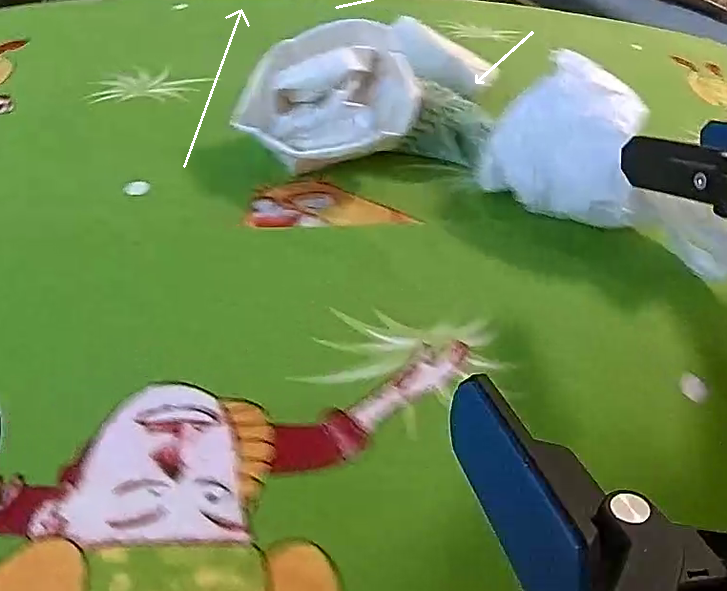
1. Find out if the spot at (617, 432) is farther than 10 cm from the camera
Yes.
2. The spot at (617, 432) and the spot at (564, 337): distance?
Around 4.3 cm.
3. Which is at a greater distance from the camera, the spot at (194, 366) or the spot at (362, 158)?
The spot at (362, 158).
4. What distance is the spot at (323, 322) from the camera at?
Around 20.8 cm.
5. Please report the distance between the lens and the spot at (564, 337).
Around 21.9 cm.
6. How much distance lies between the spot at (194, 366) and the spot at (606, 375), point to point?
Around 14.9 cm.
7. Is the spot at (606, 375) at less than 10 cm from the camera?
No.
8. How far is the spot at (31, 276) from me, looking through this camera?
Around 20.1 cm.
